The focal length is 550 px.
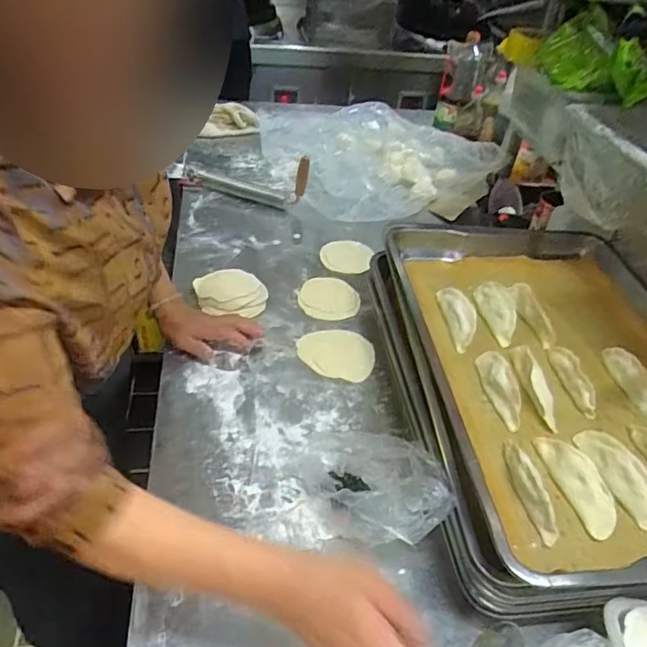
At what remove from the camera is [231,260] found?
1022mm

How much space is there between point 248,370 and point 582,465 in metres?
0.46

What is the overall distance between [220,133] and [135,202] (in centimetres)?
97.3

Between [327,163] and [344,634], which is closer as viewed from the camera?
[344,634]

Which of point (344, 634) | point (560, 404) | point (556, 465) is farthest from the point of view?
point (560, 404)

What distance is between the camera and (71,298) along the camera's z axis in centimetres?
49.2

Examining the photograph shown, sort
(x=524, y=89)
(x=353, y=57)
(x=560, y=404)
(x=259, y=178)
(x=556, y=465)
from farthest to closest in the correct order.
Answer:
(x=353, y=57) > (x=259, y=178) > (x=524, y=89) > (x=560, y=404) > (x=556, y=465)

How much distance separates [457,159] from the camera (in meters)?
1.27

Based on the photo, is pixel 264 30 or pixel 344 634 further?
pixel 264 30

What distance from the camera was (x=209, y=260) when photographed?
1.02 meters

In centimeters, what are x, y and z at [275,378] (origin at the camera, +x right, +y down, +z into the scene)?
(-7.1, 8.1, 81.5)

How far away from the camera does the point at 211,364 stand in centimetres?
81.4

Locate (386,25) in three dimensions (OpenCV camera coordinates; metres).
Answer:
(0.289, -1.357, 2.522)

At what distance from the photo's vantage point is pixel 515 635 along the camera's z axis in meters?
0.56

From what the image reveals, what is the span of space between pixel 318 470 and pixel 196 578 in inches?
11.75

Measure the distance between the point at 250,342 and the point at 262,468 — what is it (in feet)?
0.71

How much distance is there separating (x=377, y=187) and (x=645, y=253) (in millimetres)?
593

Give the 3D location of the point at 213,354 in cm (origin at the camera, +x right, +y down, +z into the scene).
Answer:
(-16.4, 4.6, 82.0)

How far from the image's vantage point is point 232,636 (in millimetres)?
544

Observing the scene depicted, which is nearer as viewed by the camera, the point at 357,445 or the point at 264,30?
the point at 357,445

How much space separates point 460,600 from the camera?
602 millimetres

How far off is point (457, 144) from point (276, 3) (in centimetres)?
175.8

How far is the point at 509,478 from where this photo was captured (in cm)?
60.7
